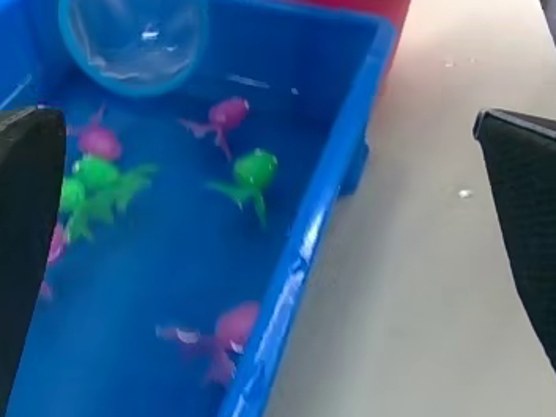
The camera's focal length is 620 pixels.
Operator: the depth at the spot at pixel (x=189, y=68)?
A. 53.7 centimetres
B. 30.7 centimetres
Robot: B
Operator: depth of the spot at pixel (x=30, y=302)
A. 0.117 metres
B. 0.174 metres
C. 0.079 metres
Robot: C
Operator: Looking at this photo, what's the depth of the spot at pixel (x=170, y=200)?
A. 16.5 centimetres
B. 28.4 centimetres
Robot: B
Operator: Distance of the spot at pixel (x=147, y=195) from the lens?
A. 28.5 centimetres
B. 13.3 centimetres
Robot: A
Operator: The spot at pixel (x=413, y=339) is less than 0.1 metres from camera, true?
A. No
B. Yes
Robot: A
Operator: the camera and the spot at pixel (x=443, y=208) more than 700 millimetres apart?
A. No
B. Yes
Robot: A
